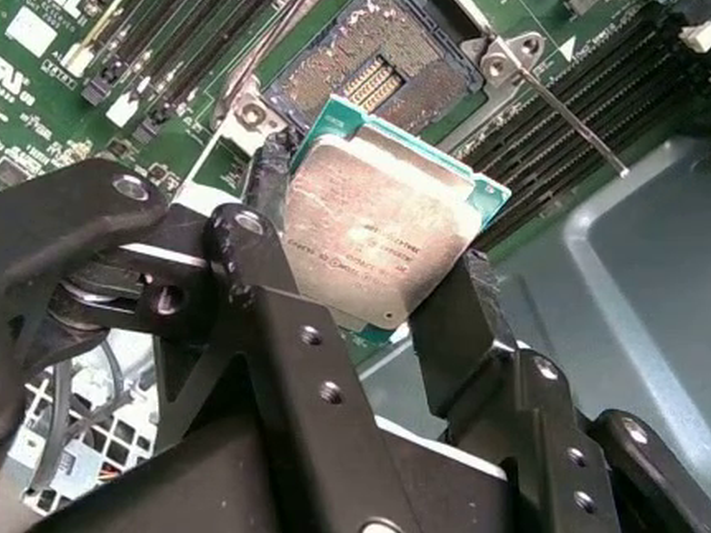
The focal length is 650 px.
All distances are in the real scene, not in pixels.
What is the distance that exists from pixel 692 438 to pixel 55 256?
0.16m

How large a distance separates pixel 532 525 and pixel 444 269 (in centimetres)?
7.4

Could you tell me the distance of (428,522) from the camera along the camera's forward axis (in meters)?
0.08

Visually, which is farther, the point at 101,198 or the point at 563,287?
the point at 563,287

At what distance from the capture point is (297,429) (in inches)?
2.87

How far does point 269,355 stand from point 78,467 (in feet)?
0.81

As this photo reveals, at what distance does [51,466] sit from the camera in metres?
0.23

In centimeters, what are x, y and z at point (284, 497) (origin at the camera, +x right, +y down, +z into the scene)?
(-0.8, 2.5, 7.0)

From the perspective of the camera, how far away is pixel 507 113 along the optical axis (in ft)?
0.77

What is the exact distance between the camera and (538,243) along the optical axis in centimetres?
26.2

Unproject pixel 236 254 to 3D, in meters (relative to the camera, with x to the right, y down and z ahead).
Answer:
(-0.019, -0.002, 0.105)

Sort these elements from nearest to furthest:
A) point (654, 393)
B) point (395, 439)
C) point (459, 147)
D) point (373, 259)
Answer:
point (395, 439) < point (373, 259) < point (654, 393) < point (459, 147)

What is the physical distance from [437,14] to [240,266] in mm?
146

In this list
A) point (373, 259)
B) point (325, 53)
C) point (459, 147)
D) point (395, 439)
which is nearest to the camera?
point (395, 439)

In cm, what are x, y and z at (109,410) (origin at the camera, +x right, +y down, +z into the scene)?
(-12.0, 7.0, 31.2)

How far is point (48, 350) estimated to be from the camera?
0.338 feet

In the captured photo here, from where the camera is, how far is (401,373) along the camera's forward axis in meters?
0.28

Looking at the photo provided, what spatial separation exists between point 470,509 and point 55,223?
6.7 cm

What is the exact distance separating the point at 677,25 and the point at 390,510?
0.653 feet

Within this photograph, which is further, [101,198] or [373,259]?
[373,259]

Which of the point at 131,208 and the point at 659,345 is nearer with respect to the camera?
the point at 131,208

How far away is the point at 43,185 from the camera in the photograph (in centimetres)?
9.4

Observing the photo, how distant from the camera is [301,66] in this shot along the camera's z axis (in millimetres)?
221
